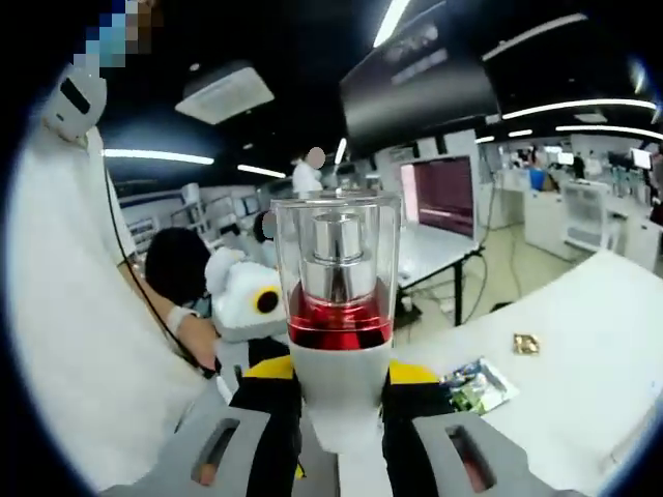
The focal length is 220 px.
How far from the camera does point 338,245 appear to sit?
6.1cm

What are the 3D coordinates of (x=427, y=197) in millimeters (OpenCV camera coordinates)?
(259, -197, 640)

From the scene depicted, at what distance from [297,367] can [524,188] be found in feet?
10.43

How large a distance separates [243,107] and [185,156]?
1852 millimetres

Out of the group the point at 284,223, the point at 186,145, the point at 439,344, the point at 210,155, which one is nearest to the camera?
the point at 284,223

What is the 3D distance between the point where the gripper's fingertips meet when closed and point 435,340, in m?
0.37

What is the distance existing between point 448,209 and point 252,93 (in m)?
2.50

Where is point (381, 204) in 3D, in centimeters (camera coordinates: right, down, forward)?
(1.1, -1.6, 6.2)

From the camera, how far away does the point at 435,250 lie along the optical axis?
21.67 inches

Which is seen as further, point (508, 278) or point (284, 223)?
point (508, 278)

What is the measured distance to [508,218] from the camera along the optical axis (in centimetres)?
275.8

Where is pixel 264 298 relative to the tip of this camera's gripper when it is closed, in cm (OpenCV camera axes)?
(-8.0, -2.2, 4.8)

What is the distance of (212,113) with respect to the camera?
1.84 meters

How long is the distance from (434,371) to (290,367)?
364mm

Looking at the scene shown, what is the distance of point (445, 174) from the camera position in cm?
53.0

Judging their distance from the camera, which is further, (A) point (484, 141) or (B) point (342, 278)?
(A) point (484, 141)

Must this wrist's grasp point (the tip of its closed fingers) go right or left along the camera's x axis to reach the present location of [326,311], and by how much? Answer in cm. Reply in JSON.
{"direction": "left", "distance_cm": 1.7}

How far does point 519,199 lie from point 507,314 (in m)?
3.29

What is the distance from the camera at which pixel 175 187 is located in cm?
353.3

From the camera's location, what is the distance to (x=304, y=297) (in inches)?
2.72

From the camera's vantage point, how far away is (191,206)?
383.6 cm

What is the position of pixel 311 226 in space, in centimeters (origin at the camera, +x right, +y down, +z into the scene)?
(-1.0, -0.9, 6.1)

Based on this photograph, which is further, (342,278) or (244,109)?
(244,109)

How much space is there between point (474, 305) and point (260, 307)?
1812 millimetres

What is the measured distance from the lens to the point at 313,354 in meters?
0.07

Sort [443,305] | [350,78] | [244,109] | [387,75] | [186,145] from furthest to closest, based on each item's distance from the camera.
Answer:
[186,145], [244,109], [443,305], [350,78], [387,75]

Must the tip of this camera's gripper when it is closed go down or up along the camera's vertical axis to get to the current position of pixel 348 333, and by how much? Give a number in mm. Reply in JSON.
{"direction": "up", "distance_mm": 31}
